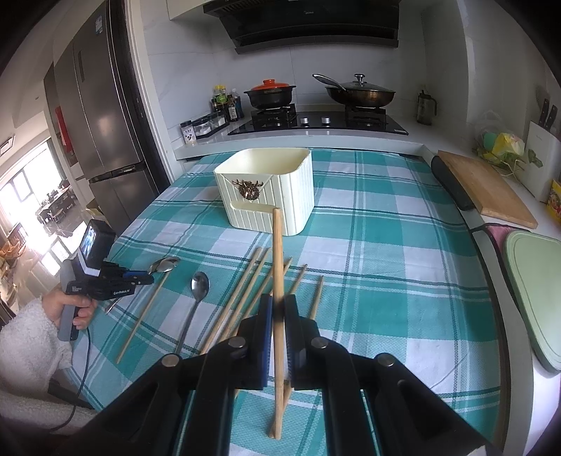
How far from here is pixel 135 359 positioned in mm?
244

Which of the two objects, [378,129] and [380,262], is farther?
[378,129]

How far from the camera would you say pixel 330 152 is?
0.675m

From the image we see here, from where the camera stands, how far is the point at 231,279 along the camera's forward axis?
1.137 ft

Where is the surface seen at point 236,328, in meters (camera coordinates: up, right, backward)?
(-0.118, -0.056, -0.279)

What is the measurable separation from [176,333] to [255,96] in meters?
0.999

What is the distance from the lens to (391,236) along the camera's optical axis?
0.360m

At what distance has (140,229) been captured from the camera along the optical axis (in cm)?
50.8

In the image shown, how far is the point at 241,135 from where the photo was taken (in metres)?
0.818

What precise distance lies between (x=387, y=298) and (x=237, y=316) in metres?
0.218

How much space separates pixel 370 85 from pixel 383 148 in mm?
353

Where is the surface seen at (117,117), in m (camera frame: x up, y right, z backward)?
(0.618, -0.790, -0.711)

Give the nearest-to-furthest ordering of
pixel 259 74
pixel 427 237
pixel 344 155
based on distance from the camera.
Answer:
pixel 427 237
pixel 344 155
pixel 259 74

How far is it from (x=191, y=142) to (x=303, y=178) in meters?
0.784

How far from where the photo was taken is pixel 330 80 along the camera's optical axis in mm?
587

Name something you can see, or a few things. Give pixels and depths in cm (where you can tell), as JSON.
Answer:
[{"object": "fridge", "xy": [101, 115]}, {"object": "teal checked cloth", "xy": [386, 245], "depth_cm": 34.8}, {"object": "green board", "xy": [535, 297]}, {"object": "wooden board", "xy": [487, 190]}, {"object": "wooden chopstick", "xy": [277, 253], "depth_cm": 14.0}, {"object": "cream ribbed holder", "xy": [269, 191], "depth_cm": 34.5}]

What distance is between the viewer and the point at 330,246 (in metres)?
0.369

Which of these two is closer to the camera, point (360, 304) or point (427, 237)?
point (360, 304)
